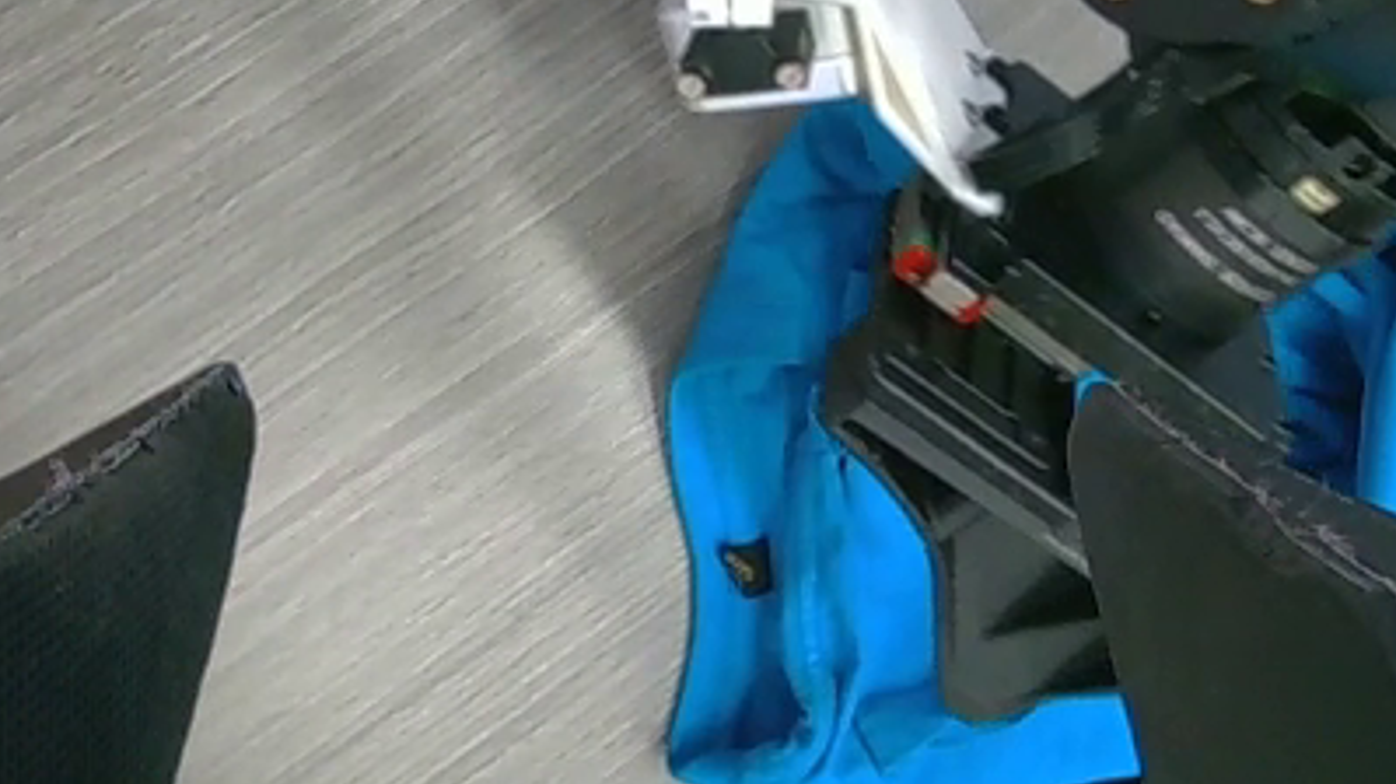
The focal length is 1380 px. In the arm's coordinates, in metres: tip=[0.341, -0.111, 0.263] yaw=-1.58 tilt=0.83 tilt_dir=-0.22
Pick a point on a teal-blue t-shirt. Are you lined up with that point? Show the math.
Teal-blue t-shirt: pixel (788, 393)
Where the gripper would land, going straight down: (479, 226)
Error right in the picture ~ 0.092 m
Error up in the picture ~ -0.051 m
Picture right, in the arm's axes = (cos(yaw), sin(yaw)) = (cos(-1.58), sin(-1.58)) = (-0.009, -1.000)
Picture up, in the arm's axes = (-sin(yaw), cos(yaw)) = (1.000, -0.009)
Move = error right * picture right + error up * picture up = 0.092 * (-0.009, -1.000) + (-0.051) * (1.000, -0.009) = (-0.052, -0.092) m
Goal = tip + move = (0.341, -0.111) + (-0.052, -0.092) = (0.289, -0.203) m
Length of the move = sqrt((-0.052)**2 + (-0.092)**2) = 0.106 m
Lined up (within 0.02 m)? 0.106 >= 0.02, so no
